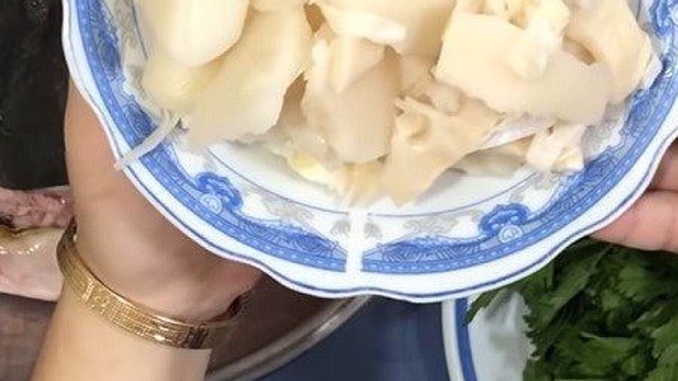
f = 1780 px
* **distance camera to the blue and white porcelain plate at (454,207):** 536 mm
